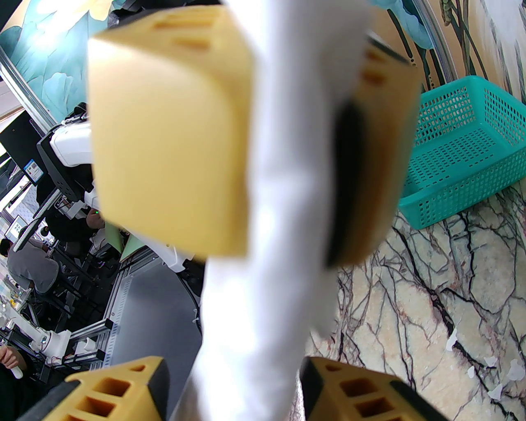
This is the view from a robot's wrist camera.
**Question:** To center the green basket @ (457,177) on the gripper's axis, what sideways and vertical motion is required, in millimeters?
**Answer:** Right by 278 mm, up by 5 mm

